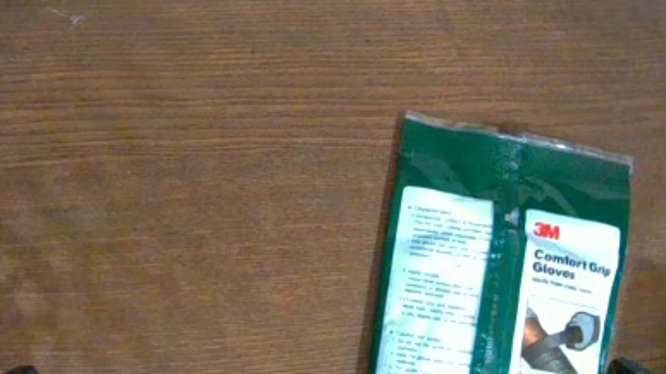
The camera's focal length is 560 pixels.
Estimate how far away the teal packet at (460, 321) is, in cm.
31.6
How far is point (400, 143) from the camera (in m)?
0.33
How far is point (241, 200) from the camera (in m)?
0.32
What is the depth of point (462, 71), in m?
0.34
